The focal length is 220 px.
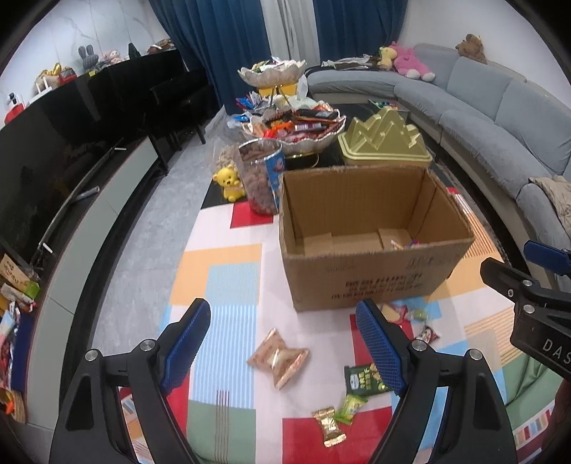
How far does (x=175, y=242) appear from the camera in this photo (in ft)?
3.497

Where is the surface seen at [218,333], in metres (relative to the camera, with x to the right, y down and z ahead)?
(-0.104, 0.146, 0.324)

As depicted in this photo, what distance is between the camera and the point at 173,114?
1574 millimetres

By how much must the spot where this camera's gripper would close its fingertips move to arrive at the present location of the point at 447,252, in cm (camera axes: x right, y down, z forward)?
(18.7, -2.4, 6.8)

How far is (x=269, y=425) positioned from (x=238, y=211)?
1.420 feet

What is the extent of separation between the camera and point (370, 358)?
263mm

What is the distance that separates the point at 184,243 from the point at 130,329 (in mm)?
523

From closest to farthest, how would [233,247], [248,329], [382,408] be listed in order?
[382,408] → [248,329] → [233,247]

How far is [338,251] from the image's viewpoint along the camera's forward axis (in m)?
0.377

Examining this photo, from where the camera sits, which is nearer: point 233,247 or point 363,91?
point 233,247

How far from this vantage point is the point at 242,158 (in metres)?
0.427

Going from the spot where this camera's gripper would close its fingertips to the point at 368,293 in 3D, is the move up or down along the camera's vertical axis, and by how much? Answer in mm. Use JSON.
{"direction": "down", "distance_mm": 33}

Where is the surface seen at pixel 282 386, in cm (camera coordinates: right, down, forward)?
(-0.1, 18.4, 23.9)

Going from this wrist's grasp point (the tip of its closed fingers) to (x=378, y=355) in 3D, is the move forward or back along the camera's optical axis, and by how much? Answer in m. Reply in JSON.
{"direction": "back", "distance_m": 0.049}

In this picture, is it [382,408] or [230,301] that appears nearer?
[382,408]

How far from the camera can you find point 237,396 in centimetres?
25.6

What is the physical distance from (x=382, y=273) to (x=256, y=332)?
205 millimetres

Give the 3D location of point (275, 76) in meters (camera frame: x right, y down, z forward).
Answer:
(-0.020, -0.424, 0.445)

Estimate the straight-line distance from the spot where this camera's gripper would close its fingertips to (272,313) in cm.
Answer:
21.9

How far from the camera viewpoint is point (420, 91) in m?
1.078

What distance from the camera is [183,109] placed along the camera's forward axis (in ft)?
5.098

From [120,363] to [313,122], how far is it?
1.838ft

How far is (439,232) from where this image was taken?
268mm

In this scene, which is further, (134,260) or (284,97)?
(134,260)

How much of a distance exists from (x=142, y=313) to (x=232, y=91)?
2.430 meters

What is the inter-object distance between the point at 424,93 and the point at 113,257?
233.7 centimetres

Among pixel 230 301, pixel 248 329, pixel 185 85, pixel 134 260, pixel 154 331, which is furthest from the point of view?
pixel 185 85
